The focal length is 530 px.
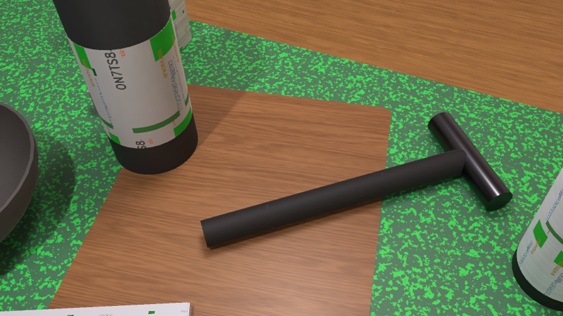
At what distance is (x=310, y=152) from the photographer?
1.799ft

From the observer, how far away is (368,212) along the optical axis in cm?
49.6

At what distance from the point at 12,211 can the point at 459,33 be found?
156.8cm

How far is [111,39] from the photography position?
412 mm

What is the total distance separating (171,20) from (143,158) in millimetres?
141

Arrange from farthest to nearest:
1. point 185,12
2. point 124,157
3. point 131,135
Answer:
point 185,12, point 124,157, point 131,135

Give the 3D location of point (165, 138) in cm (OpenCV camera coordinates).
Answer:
(-11.0, -1.8, 50.5)

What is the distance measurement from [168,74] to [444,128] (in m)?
0.27

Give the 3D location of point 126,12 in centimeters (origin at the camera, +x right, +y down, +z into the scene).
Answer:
(-11.7, -10.9, 40.0)

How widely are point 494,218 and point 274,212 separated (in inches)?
8.01

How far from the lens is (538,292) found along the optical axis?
16.75 inches

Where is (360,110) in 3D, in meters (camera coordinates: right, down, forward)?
(0.088, -0.053, 0.587)

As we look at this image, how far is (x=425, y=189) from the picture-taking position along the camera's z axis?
1.684 feet

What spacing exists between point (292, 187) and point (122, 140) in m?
0.17

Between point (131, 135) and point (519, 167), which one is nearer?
point (131, 135)

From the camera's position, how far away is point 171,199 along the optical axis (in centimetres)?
51.4

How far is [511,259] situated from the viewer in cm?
46.0

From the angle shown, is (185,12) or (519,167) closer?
(519,167)

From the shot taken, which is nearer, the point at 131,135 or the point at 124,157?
the point at 131,135

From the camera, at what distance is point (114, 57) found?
42.4 centimetres

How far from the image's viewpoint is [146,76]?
1.466 ft

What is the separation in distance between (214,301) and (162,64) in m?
0.20

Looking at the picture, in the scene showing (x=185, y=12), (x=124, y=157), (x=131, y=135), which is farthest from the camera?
(x=185, y=12)
